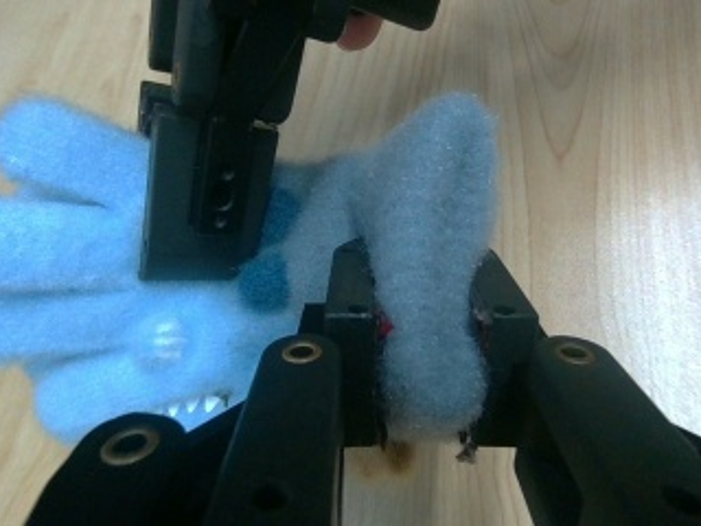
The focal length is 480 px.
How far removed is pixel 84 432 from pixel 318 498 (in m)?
0.097

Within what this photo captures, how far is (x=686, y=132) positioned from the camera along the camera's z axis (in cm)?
15.4

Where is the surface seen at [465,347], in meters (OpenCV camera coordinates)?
(0.019, 0.014, 0.077)

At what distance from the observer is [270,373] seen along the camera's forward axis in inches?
2.59

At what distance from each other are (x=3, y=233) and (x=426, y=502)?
0.407 ft

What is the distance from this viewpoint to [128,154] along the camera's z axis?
107 mm

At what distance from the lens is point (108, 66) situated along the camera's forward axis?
261 mm

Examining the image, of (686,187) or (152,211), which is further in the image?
(686,187)

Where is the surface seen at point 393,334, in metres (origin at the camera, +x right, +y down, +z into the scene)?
(0.007, 0.012, 0.078)

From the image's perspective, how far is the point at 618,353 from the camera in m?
0.134

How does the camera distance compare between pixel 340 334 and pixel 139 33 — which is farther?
pixel 139 33

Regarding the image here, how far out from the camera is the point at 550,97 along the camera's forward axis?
0.174 metres

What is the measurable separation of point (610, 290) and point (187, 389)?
0.122m

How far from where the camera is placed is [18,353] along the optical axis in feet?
0.366

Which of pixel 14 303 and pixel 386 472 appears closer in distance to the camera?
pixel 14 303

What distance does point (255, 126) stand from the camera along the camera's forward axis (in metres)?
0.093

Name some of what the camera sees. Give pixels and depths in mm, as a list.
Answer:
- fuzzy light-blue glove (99, 286): 111 mm

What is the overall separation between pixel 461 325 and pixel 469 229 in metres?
0.018
